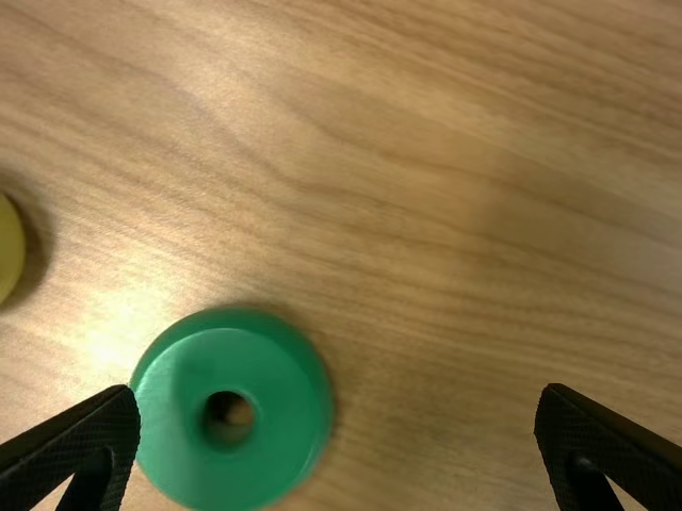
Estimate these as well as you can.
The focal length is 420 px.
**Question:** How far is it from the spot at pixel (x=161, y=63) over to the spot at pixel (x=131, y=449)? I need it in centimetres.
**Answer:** About 11.1 cm

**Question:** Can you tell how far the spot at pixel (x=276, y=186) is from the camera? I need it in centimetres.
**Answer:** About 13.1 cm

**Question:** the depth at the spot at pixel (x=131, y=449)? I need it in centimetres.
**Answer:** About 9.3 cm

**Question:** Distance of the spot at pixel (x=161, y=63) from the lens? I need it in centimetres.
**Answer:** About 12.9 cm

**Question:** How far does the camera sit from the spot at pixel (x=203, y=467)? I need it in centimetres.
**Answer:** About 11.1 cm

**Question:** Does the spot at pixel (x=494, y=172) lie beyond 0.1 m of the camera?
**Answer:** Yes

